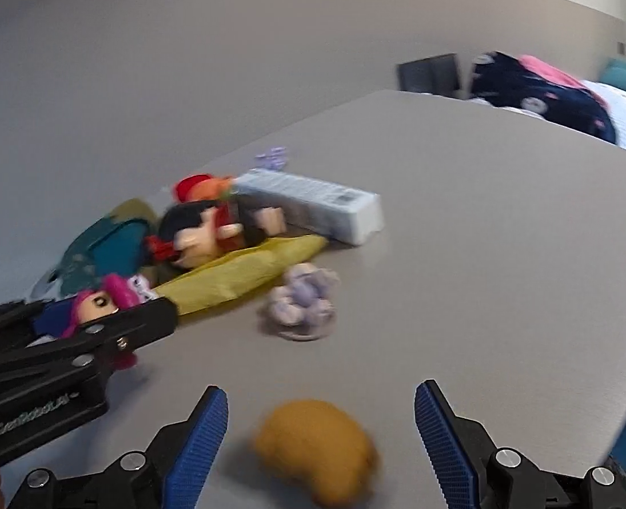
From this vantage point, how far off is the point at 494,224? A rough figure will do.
Estimated at 22 cm.
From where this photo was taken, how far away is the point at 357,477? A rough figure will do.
I'd estimate 10 cm.
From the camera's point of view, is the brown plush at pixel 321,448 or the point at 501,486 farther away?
The brown plush at pixel 321,448 is further away.
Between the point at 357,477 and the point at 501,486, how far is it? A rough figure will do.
6 cm or so.
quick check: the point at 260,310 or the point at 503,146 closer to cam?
The point at 260,310 is in front.
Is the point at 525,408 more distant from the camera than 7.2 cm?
yes
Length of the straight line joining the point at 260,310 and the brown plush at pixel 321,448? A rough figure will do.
Roughly 11 cm in a straight line.
